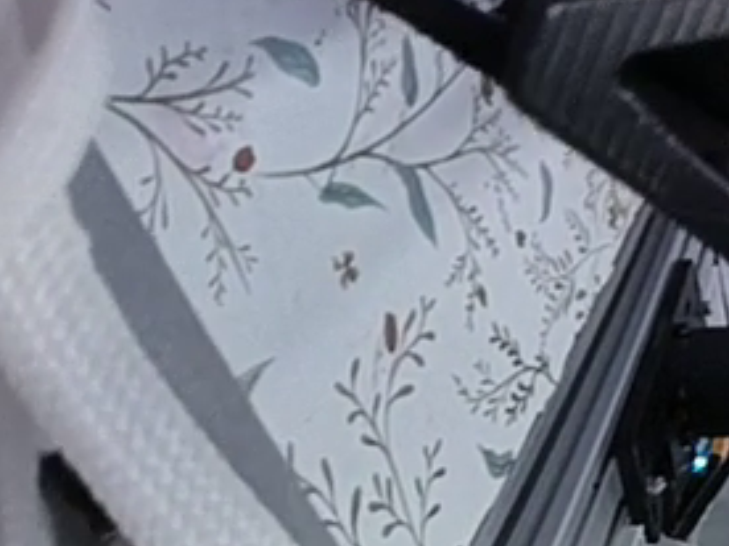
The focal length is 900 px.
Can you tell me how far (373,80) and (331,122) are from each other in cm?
2.8

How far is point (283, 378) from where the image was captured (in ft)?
0.67

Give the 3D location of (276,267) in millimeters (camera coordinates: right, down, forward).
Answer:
(-20, -1, 207)

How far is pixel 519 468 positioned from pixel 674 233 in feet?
0.94

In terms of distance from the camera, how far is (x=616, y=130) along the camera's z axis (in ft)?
0.37

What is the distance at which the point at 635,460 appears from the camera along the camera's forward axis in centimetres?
39.4

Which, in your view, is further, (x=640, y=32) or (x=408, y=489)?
(x=408, y=489)

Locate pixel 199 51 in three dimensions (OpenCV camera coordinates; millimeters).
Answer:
(-36, -48, 191)

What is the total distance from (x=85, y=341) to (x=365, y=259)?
184 millimetres

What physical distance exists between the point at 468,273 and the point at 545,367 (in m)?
0.07

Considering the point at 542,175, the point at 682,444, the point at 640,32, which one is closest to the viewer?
the point at 640,32

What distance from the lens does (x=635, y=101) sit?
11.2cm

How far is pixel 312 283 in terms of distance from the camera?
8.60 inches

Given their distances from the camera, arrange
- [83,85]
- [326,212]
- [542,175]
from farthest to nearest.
[542,175] > [326,212] > [83,85]

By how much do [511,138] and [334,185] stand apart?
125 mm

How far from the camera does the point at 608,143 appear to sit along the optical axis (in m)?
0.12

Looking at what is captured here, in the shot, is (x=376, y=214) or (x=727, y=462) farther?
(x=727, y=462)

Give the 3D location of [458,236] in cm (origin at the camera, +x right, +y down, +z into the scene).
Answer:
(3.0, -1.2, 28.8)

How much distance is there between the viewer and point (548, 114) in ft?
0.36

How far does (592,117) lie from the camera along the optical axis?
0.365ft

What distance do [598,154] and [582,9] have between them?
21 millimetres

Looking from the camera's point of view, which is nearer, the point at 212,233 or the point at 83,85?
the point at 83,85

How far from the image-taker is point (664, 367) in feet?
1.46
